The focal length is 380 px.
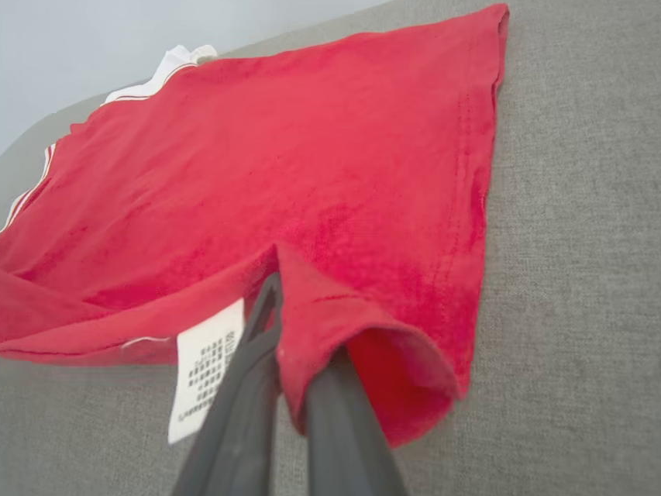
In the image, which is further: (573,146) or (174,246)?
(174,246)

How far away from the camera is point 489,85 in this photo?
8.71 inches

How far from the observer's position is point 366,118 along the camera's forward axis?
243 millimetres

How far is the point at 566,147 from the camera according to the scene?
185mm

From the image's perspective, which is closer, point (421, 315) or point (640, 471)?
point (640, 471)

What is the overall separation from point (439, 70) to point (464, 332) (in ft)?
0.57

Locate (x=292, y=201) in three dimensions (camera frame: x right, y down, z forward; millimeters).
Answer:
(-23, -28, 229)

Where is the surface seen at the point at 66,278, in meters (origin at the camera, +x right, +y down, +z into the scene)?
(-0.194, 0.022, 0.265)

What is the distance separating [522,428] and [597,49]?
208mm

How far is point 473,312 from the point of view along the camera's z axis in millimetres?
155

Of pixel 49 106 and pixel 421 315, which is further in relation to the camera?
pixel 49 106

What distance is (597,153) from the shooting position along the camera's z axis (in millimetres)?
178

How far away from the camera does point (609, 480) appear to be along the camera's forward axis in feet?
0.38

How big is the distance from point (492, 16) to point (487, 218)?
0.514 feet

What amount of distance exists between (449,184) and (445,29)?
0.457ft

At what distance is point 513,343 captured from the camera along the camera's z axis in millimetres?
146

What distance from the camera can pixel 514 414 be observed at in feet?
0.44

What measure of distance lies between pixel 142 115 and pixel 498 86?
314 mm

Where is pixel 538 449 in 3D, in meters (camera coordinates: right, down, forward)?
(0.070, 0.068, 0.127)

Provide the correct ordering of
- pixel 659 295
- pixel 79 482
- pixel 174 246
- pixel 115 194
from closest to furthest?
pixel 659 295 → pixel 79 482 → pixel 174 246 → pixel 115 194

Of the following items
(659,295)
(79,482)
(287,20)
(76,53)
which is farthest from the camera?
(76,53)

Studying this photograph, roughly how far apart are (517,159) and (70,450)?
0.924 ft

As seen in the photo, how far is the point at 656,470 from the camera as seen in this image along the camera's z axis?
11.4 cm
